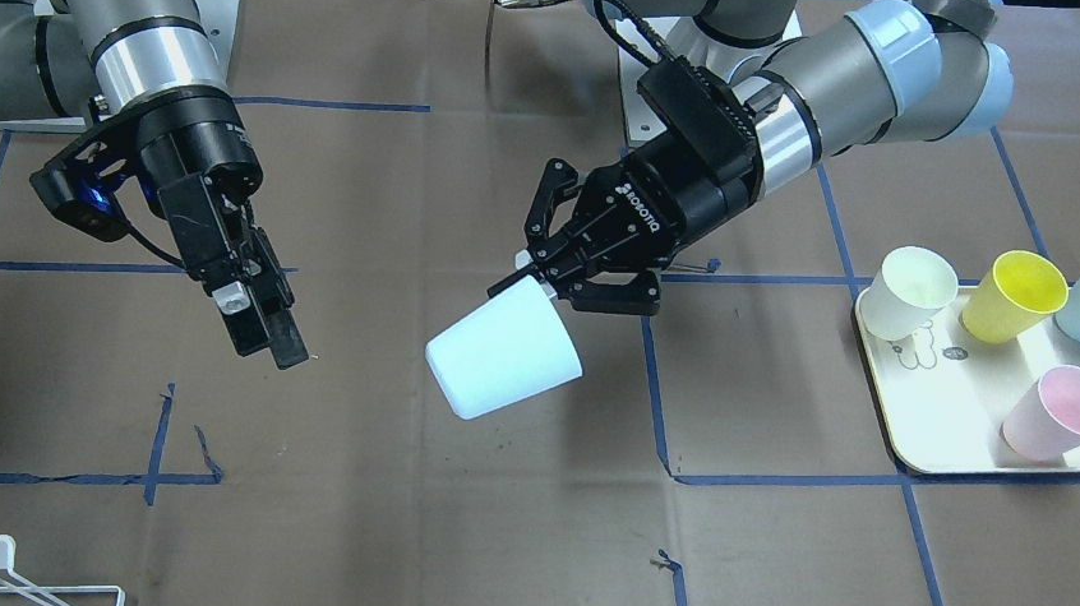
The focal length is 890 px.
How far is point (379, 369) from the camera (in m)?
0.908
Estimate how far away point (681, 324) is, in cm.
95.1
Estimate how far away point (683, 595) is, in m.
0.809
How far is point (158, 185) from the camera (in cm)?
54.8
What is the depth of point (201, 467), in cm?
84.3
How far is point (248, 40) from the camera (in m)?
1.140
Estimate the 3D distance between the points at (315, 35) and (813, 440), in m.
0.785
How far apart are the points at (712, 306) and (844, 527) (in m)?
0.265
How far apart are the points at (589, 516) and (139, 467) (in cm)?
43.0
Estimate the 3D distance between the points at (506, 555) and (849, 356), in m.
0.428
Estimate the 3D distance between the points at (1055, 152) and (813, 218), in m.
0.342
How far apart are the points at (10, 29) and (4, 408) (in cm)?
38.9
